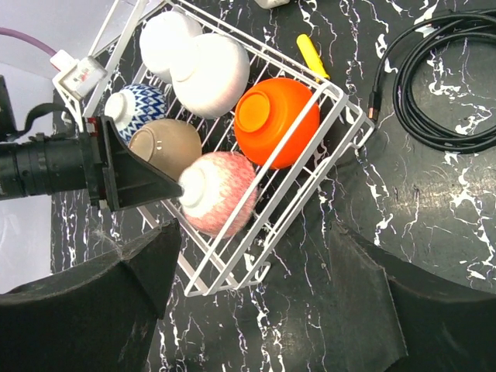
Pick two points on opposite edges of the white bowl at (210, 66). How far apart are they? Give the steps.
True size ≈ 11.0 cm
Edge pixels: (186, 108), (233, 40)
Size in pixels = √((233 - 186)² + (108 - 40)²) = 83 px
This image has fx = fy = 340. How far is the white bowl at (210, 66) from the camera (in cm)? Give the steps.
Distance = focal length · true size / size in pixels = 340 · 11.0 / 83 = 45.1 cm
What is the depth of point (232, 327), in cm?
47.6
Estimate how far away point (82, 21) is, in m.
0.725
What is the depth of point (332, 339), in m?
0.396
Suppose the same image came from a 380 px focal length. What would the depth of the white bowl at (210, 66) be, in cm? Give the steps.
Distance = focal length · true size / size in pixels = 380 · 11.0 / 83 = 50.4 cm
